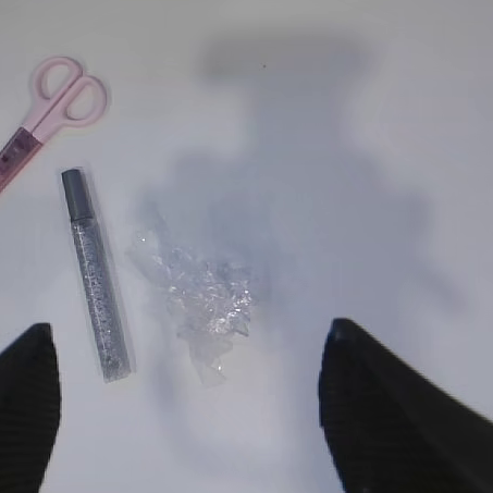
<question>Along the line the hand is pointing, how far ahead of the fingertips does the crumpled plastic sheet seen at [200, 294] lie?
A. 22 inches B. 7 inches C. 4 inches D. 12 inches</question>
<answer>B</answer>
